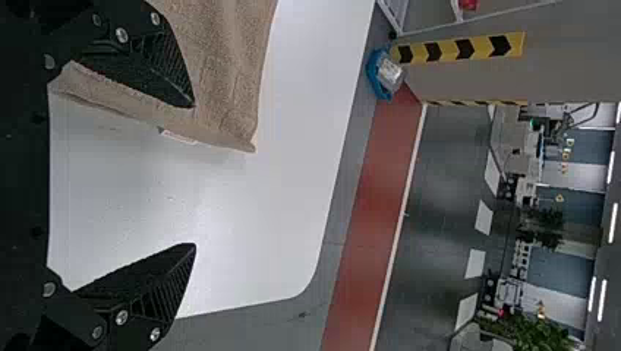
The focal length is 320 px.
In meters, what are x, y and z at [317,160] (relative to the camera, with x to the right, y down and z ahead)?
(0.002, -0.017, 0.391)

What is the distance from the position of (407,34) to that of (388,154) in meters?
0.860

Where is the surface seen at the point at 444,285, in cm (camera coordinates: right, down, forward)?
(183.2, 158.8, 448.6)

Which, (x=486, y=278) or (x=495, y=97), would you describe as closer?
(x=495, y=97)

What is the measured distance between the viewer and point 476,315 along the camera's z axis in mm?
7304

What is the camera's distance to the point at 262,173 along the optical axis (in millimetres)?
324

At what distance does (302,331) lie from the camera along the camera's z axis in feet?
5.981

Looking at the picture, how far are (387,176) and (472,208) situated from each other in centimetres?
359.9

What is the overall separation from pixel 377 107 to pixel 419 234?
5.640ft

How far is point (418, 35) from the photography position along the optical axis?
2071 mm

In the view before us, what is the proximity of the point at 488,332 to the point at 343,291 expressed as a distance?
6539 mm

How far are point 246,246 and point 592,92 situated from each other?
8.327 ft

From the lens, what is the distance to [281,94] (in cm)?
33.1

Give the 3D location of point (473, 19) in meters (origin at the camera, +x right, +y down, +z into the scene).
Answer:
(0.928, -0.906, 1.846)

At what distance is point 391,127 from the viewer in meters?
2.440

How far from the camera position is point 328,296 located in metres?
2.018

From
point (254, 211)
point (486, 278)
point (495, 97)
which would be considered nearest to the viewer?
point (254, 211)

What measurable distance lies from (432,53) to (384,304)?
2090mm

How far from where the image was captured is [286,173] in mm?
351

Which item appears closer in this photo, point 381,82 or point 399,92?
point 381,82

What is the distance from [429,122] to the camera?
123.69 inches

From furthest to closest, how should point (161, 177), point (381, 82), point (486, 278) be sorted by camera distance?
point (486, 278), point (381, 82), point (161, 177)

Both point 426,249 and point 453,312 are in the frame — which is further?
point 453,312
